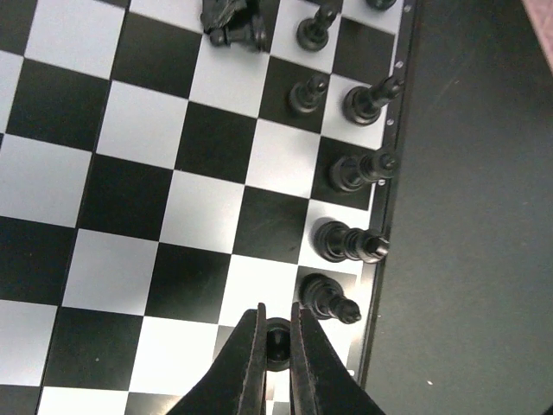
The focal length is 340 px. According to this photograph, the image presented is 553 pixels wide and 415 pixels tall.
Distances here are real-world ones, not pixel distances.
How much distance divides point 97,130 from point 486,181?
0.215 meters

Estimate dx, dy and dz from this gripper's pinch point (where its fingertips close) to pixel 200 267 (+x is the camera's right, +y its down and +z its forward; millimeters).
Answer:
(-34, -8, 51)

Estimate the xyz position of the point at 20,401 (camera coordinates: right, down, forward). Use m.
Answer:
(-0.099, 0.074, 0.129)

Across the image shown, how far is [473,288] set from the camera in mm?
202

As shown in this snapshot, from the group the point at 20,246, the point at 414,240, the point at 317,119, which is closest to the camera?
the point at 20,246

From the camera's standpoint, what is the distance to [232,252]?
0.495ft

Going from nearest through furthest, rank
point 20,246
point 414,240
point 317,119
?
point 20,246
point 317,119
point 414,240

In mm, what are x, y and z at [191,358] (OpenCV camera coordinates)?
(-37, 64, 145)

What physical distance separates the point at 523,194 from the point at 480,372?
4.47 inches

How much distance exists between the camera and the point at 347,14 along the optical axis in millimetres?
169

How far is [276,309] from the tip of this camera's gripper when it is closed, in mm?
61

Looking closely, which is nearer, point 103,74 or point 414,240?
point 103,74

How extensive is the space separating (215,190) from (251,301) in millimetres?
52

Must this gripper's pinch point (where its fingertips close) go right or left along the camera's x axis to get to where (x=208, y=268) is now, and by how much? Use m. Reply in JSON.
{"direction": "left", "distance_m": 0.031}

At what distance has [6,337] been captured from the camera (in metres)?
0.128

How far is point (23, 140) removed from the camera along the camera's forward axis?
0.131m

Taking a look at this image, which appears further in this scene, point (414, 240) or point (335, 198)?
point (414, 240)

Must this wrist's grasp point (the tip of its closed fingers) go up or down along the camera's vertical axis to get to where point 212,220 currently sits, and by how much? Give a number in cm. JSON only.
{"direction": "up", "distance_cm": 2.8}

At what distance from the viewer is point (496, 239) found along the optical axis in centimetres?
20.8

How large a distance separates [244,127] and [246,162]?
16 mm

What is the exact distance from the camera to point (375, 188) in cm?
17.0

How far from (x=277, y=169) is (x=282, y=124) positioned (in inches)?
0.84

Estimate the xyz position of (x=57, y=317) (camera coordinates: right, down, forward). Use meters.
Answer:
(-0.087, 0.043, 0.133)

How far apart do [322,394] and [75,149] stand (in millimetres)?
133

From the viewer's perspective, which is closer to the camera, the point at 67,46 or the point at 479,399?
the point at 67,46

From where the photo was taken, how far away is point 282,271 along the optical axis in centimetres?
15.6

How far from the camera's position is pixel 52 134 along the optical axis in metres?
0.134
